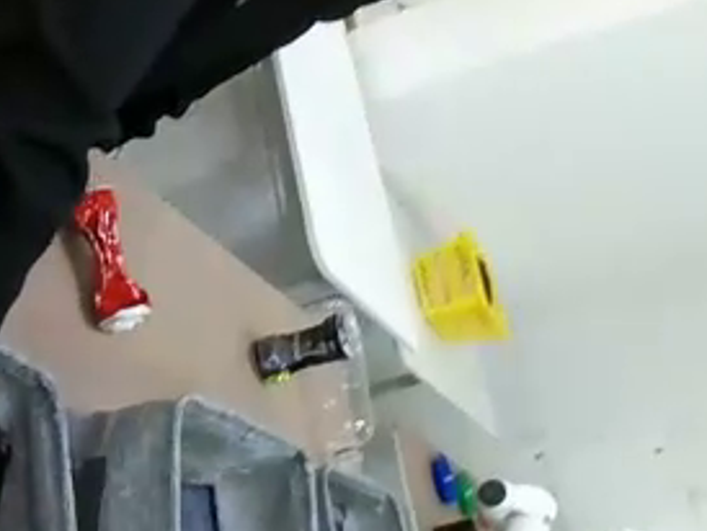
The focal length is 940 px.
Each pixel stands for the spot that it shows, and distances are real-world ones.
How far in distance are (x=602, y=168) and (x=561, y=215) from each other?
0.946 feet

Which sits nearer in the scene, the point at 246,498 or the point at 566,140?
the point at 246,498

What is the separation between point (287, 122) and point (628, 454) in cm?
247.2

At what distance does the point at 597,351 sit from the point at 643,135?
118.7cm

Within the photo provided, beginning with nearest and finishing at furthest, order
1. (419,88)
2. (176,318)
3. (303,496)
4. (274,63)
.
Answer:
(303,496), (176,318), (274,63), (419,88)

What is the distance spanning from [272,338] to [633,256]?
108.49 inches

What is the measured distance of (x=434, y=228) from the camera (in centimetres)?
325.8

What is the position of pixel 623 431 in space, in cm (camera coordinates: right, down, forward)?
(109.7, 65.0, 364.2)

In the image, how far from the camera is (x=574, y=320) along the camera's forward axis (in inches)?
152.82

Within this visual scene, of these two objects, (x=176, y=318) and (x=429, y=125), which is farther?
(x=429, y=125)

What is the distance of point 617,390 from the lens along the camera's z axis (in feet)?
12.179

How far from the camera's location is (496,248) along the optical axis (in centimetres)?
343.9

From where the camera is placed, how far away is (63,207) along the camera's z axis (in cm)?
44.5

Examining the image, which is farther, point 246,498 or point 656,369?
point 656,369

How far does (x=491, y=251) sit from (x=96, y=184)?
267.7cm

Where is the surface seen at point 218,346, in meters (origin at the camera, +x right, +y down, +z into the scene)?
(-0.151, 0.090, 1.035)

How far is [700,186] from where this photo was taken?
10.498 ft

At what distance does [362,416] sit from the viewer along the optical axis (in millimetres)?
1463

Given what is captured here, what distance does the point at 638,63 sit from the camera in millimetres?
2588

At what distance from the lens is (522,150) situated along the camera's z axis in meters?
2.920

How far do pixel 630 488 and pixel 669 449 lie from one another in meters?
0.220

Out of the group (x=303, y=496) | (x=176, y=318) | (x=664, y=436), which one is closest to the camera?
(x=303, y=496)

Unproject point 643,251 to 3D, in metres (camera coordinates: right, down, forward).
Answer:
(1.144, -0.076, 3.586)
